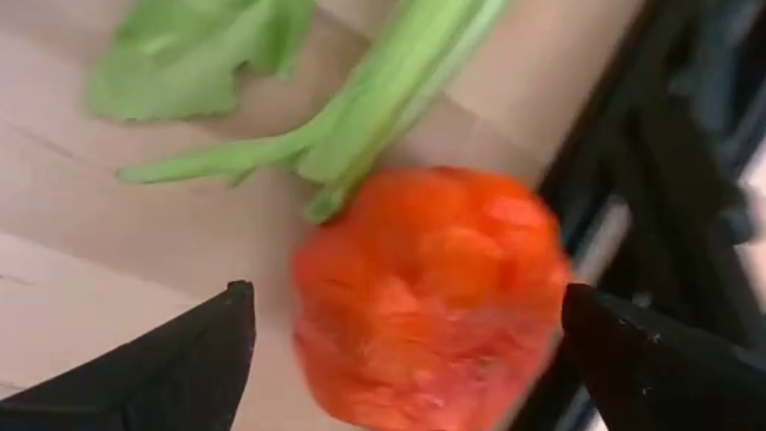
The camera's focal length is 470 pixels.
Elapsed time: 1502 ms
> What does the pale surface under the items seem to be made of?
Wood or a wood-look material
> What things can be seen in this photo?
Rounded item, stalk, leaf, gripper jaws, dark structure
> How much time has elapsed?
The elapsed time is 1502 ms.
> How far am I from the orange-red pepper at <423, 305>, measured at the fingertips?
About 6 millimetres
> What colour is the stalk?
The stalk is light green.
